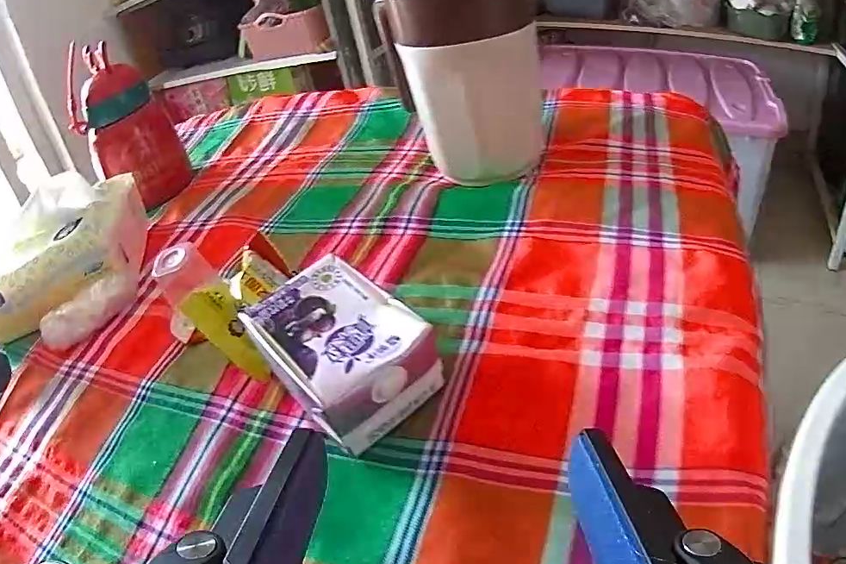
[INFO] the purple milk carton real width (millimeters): 54
